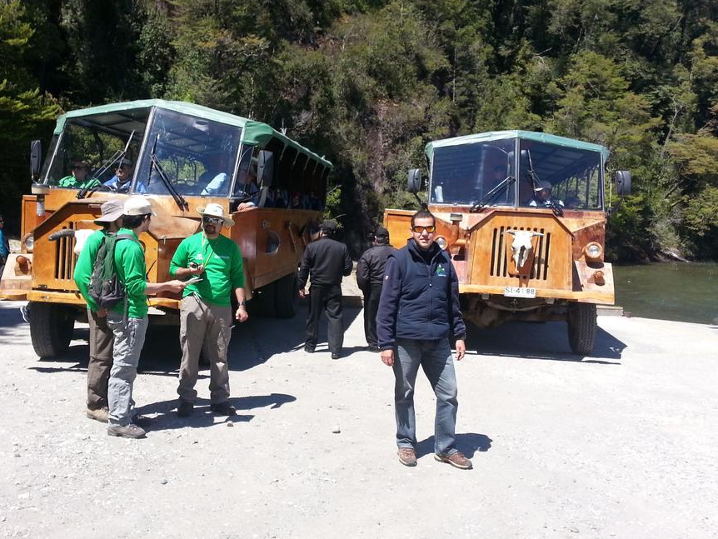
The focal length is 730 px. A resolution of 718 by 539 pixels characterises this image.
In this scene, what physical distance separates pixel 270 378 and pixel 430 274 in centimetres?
324

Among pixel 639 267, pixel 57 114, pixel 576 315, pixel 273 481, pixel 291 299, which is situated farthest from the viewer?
pixel 639 267

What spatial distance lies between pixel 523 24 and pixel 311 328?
40.5 meters

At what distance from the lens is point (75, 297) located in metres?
7.31

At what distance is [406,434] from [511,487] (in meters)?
0.82

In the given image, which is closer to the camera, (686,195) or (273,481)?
(273,481)

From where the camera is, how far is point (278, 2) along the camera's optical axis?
2768 centimetres

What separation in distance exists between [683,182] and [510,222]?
34365mm

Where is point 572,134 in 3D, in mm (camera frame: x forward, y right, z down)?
(33417, 9734, -6153)

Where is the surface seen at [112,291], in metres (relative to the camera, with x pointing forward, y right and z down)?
(5.41, -1.84, 0.16)

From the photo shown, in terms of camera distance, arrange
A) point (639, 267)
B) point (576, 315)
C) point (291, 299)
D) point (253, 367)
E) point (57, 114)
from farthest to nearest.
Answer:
point (639, 267) > point (57, 114) > point (291, 299) > point (576, 315) > point (253, 367)

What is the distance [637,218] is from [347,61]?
54.8 feet

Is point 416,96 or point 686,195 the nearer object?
point 416,96

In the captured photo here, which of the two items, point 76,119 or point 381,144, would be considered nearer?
point 76,119

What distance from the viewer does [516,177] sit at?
10.1 m

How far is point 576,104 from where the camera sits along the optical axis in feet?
114

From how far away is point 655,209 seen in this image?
36.6 metres

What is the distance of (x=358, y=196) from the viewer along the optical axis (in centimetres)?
2737

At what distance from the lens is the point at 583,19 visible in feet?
144

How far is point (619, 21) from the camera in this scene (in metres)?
45.0

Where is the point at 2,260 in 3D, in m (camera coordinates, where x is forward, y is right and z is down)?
(11.17, -5.50, -0.14)

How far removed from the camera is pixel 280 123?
25827 millimetres

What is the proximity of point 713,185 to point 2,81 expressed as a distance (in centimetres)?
3510
